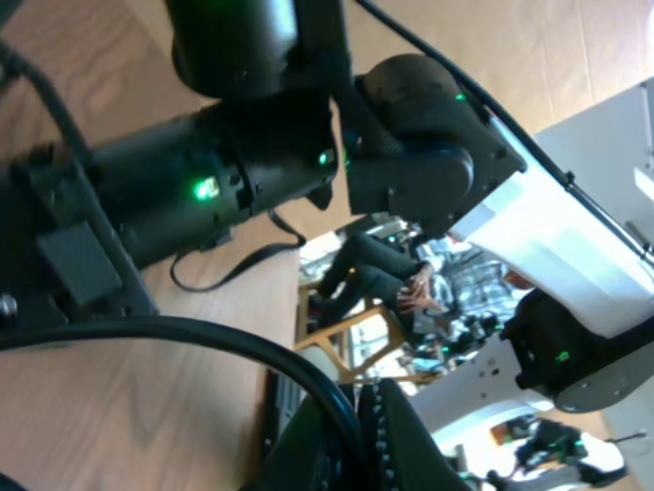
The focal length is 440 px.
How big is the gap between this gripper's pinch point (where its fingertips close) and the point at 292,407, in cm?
57.0

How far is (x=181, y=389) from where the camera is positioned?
1.597 feet

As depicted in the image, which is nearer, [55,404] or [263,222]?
[55,404]

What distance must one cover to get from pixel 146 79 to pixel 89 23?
9.8cm

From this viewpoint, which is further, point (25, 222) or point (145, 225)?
point (145, 225)

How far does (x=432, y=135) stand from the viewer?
0.195m

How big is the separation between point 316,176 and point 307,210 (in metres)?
0.750

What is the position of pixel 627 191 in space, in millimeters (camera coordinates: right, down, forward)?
(2758, -495, 3865)

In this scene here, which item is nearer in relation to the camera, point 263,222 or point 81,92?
point 81,92

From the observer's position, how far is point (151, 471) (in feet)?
1.348

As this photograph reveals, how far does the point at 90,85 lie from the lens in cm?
55.5

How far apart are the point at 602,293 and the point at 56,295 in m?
0.308

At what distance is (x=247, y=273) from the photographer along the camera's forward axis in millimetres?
721

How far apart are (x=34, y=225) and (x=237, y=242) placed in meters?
0.582

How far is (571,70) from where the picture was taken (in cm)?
78.3

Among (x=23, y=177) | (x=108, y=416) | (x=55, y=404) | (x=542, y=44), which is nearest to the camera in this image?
(x=23, y=177)

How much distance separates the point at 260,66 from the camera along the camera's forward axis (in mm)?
170

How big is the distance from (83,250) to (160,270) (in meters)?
0.393

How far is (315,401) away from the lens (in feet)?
0.259

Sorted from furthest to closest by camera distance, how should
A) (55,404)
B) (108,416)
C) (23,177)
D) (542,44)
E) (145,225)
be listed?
1. (542,44)
2. (108,416)
3. (55,404)
4. (145,225)
5. (23,177)

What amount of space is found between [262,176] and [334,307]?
2014mm

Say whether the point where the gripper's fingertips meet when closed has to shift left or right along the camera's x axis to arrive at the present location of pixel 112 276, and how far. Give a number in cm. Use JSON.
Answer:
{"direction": "left", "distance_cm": 8.3}

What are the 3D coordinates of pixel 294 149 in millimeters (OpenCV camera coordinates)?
(-14, -43, 201)

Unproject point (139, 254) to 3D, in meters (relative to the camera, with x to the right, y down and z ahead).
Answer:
(-0.076, 0.004, 0.185)

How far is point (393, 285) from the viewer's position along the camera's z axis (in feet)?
6.632

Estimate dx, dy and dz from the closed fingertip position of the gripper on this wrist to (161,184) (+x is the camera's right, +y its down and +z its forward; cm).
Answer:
(-7.2, -5.8, 8.7)

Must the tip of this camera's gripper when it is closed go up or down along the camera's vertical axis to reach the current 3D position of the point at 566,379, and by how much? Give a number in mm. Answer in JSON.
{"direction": "down", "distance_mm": 71}
